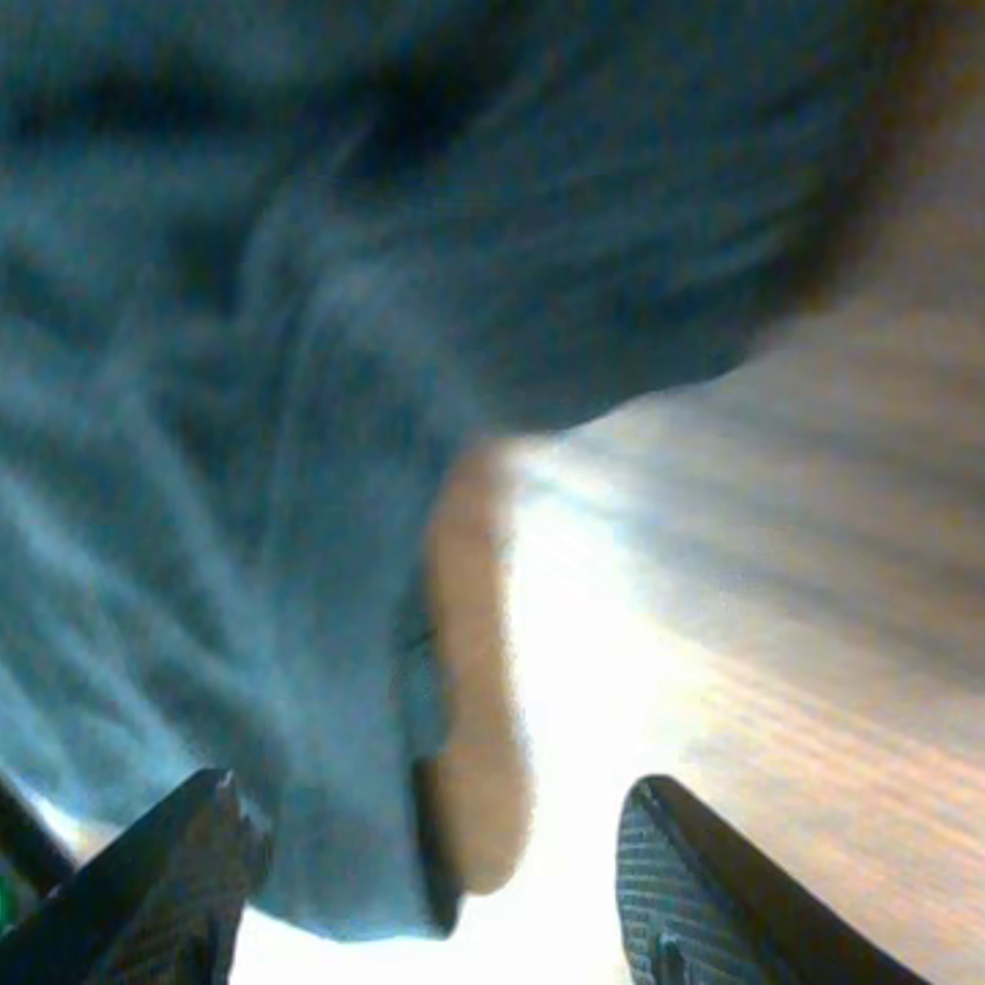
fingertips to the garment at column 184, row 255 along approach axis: 8.2 centimeters.
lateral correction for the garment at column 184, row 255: Left.
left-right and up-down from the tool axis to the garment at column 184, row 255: Left: 4.2 centimeters and up: 4.5 centimeters.
